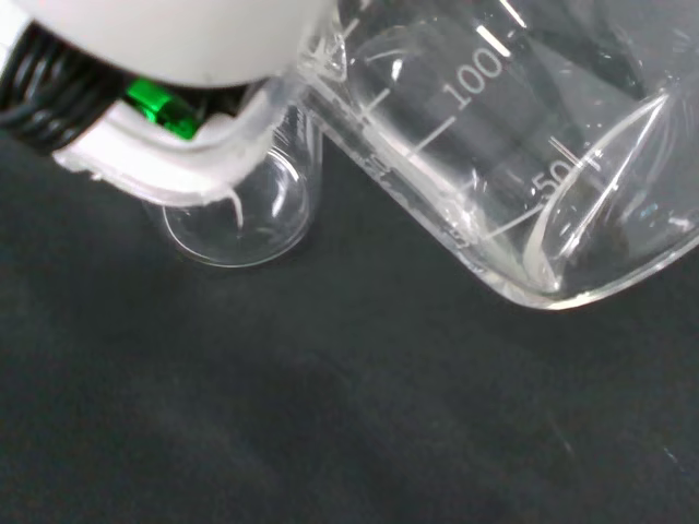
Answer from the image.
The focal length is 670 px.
Taking depth into account, the table located at (262, 371) and the point at (243, 264) are 1.6 inches apart.
The camera is separated from the table located at (262, 371) by 8.7 inches.
The point at (475, 469) lies at roughly 8.3 inches from the camera.
Between the point at (9, 147) and the point at (84, 450), the one closer to the camera is the point at (84, 450).
The distance between the lens and the point at (260, 174) is 9.9 inches.
Looking through the camera, the point at (243, 264) is about 9.3 inches away.
